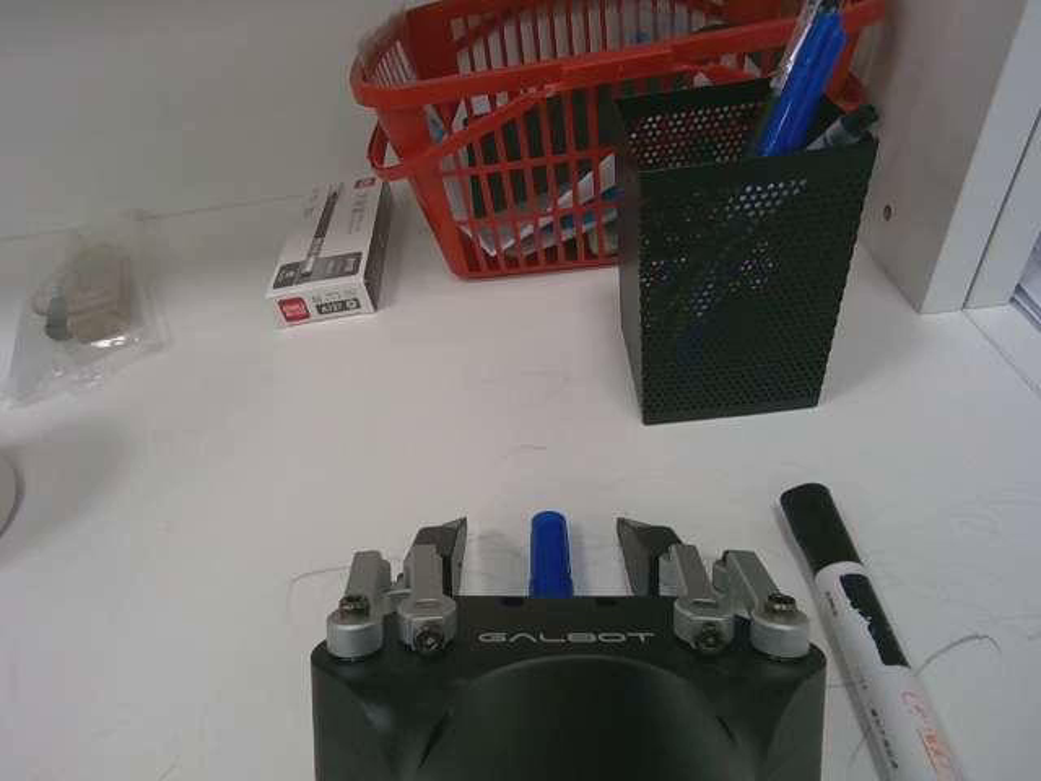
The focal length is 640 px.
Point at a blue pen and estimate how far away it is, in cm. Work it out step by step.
Pixel: (552, 555)
Edges: (529, 554), (570, 554)
Size in the image = 570 - 529 = 41 px
True size ≈ 1.3 cm
Depth = focal length * true size / size in the image = 640 * 1.3 / 41 = 20.3 cm
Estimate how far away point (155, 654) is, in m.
0.221
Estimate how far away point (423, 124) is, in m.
0.292
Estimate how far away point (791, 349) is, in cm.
23.9
